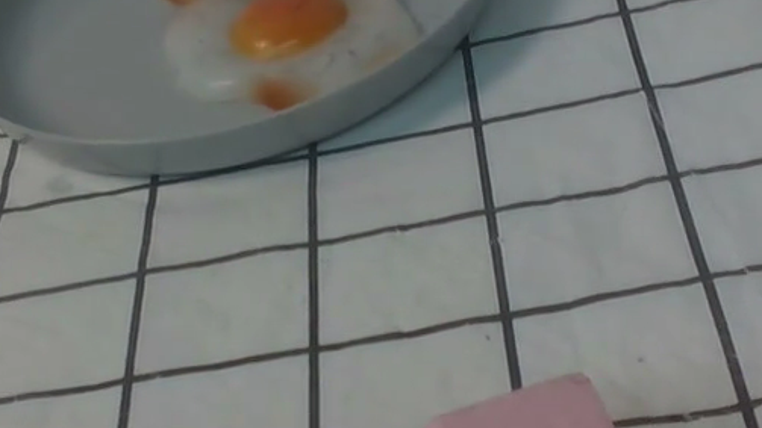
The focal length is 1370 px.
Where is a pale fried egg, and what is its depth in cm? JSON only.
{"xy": [273, 46], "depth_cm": 42.6}
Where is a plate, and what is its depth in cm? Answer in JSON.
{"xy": [56, 23], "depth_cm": 47.4}
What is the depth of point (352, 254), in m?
0.363
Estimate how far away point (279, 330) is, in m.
0.350
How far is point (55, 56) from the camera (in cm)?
46.1
